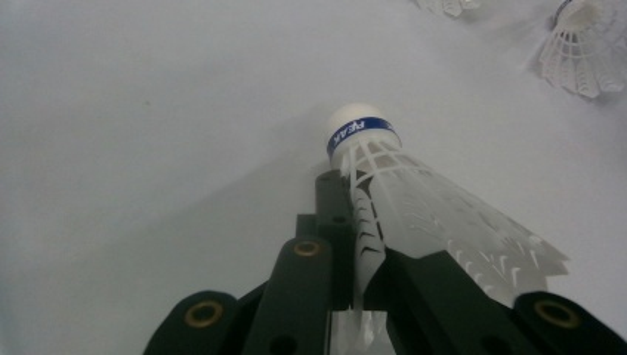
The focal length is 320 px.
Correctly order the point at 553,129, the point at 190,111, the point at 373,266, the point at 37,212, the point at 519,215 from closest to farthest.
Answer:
the point at 373,266 < the point at 37,212 < the point at 190,111 < the point at 519,215 < the point at 553,129

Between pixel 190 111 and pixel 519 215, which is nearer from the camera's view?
pixel 190 111

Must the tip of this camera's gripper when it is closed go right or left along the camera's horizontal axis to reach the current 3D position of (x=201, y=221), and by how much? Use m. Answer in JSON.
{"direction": "left", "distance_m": 0.053}

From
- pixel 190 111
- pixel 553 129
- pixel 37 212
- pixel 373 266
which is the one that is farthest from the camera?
pixel 553 129

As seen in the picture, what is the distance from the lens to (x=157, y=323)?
10.7cm

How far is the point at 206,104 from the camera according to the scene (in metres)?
0.144

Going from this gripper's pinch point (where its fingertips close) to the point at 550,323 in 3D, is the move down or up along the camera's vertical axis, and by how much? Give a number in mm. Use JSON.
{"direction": "down", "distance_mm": 17}

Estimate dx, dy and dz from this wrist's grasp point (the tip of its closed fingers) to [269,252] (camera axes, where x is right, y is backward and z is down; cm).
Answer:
(-2.7, -1.1, 2.2)

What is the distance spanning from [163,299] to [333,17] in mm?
169

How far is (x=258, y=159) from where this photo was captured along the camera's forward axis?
5.49 inches

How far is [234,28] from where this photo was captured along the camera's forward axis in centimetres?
16.5

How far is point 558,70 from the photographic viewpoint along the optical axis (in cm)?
21.9

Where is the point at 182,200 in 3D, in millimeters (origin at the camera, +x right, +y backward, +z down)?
(-51, -125, 9)

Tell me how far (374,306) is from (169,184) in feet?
0.301

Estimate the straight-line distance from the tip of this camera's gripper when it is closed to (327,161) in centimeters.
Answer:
3.7

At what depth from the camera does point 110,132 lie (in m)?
0.128

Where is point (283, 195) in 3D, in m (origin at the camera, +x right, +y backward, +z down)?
(-0.013, -0.135, 0.008)

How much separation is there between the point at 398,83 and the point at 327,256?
0.447 feet

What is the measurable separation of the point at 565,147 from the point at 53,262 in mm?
256

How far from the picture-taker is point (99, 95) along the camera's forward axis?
5.26 inches

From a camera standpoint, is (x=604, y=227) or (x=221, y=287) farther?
(x=604, y=227)

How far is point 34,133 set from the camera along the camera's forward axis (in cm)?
12.1

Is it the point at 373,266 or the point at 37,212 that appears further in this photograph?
the point at 37,212

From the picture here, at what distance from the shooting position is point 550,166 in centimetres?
18.0

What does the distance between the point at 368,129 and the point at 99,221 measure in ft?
0.328

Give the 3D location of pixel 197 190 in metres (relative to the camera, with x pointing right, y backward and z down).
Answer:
(-0.046, -0.128, 0.005)
